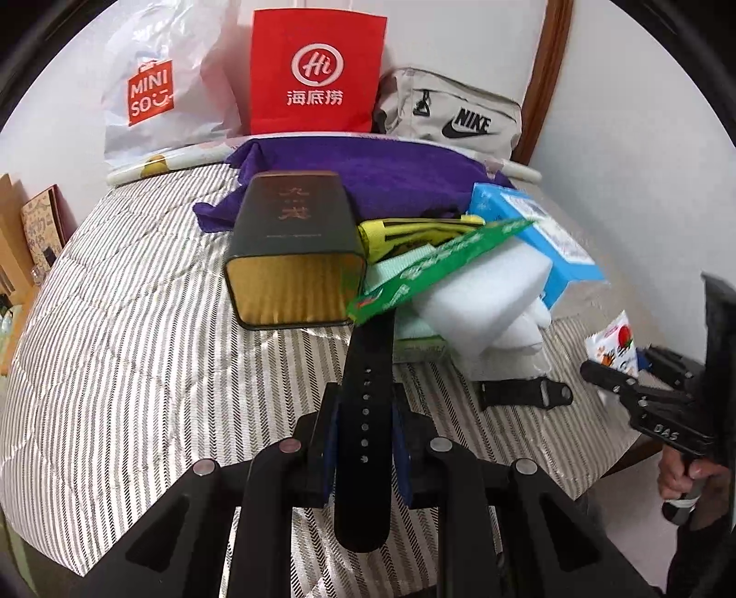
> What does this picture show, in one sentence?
It shows a black gripper holding a black strap above a striped quilted surface scattered with packages, cloth and bags.
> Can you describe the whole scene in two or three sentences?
A black gripper reaches over a striped, quilted surface and holds a black strap with a row of holes. Around it are a dark tin with a gold-coloured end, a pile of mixed packets and white foam-like pieces, a blue package and a purple cloth. Several bags stand along the back, and a hand holding another black device is visible on the right.
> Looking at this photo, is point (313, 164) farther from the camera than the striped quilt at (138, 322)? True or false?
true
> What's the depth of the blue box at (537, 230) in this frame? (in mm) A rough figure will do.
It's roughly 220 mm from the lens.
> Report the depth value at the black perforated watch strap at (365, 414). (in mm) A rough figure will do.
Roughly 103 mm from the viewpoint.
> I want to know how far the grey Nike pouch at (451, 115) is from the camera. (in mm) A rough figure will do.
Roughly 422 mm from the viewpoint.
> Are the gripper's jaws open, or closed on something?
The jaws are closed on a black strap.
